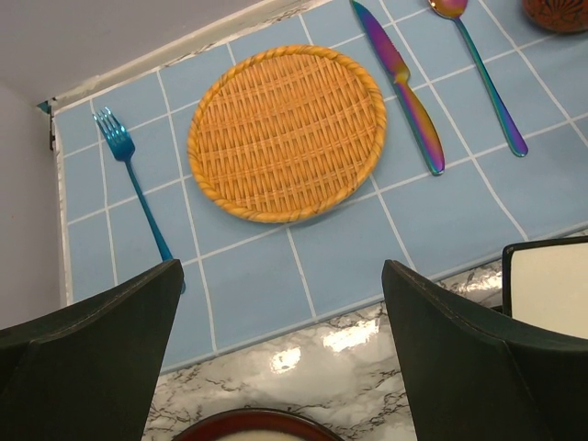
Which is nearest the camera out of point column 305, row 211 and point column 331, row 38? point column 305, row 211
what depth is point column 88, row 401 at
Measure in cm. about 8 centimetres
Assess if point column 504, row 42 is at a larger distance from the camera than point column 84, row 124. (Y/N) N
